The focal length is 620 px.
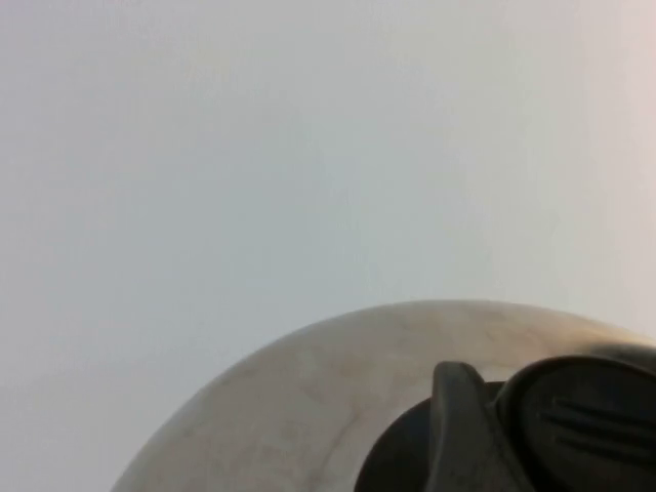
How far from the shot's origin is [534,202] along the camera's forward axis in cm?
42.5

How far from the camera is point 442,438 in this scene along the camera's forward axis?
85mm

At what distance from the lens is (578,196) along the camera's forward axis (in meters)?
0.45

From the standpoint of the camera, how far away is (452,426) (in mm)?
88

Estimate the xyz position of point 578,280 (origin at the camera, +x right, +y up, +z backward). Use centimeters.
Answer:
(18.5, -1.9, -45.4)

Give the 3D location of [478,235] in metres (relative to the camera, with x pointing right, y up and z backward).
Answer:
(0.100, 0.012, -0.404)

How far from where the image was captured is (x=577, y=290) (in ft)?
1.49

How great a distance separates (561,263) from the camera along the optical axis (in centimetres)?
44.4

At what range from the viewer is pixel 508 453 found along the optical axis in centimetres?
8.1

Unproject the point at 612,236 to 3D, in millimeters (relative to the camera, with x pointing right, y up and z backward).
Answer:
(215, 13, -465)

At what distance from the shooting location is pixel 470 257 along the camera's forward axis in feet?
1.32

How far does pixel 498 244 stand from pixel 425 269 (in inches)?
2.44

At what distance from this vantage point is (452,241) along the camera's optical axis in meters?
0.39
